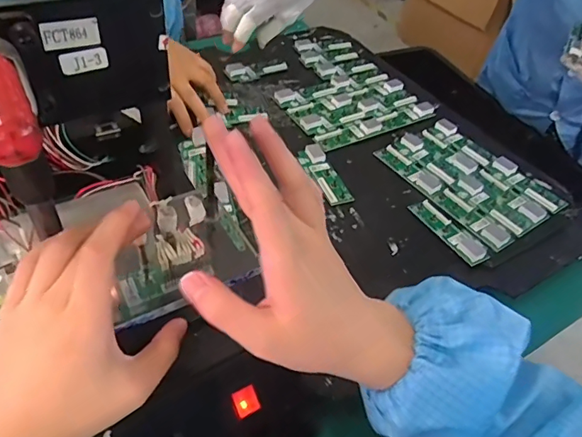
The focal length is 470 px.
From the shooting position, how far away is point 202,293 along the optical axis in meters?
0.251

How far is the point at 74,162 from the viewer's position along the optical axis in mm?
499

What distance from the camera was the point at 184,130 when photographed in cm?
60.0

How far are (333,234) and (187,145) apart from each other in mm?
221

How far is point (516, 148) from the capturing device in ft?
3.497

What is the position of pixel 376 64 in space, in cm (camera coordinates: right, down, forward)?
(14.4, -25.8, 79.6)

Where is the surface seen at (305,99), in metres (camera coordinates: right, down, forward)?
(0.021, -0.172, 0.688)

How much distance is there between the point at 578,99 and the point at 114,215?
902 mm

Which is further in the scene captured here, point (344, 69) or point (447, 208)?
point (344, 69)

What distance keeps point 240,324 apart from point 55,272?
0.107 meters

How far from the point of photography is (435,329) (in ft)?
0.965

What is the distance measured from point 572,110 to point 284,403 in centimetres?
83.1

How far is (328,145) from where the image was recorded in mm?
623

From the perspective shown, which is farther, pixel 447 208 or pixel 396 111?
pixel 396 111

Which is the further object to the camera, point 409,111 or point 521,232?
point 409,111

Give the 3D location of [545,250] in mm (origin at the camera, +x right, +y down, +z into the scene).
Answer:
(282, 35, 527)

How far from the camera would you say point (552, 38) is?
794mm

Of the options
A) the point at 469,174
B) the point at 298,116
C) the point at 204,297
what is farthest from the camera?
the point at 298,116

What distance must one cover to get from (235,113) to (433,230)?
30.7 cm

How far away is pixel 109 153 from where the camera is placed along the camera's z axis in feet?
1.821

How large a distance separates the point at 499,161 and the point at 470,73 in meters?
1.855

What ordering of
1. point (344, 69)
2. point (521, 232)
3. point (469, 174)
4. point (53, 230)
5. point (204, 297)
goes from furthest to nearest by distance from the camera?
point (344, 69) > point (469, 174) > point (521, 232) > point (53, 230) > point (204, 297)

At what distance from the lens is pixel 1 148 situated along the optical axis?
163mm
